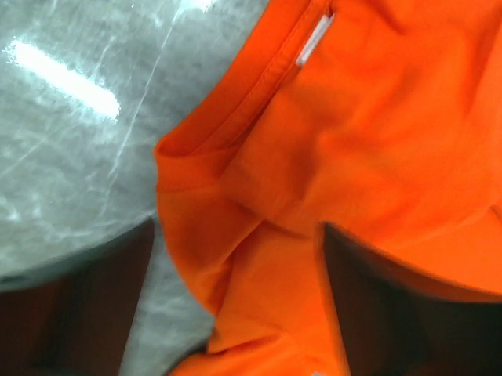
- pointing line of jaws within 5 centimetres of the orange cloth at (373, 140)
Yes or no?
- no
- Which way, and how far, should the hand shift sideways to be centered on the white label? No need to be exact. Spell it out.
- right: four centimetres
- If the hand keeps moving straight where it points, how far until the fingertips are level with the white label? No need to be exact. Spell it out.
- eight centimetres
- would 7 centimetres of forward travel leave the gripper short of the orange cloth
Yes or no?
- no
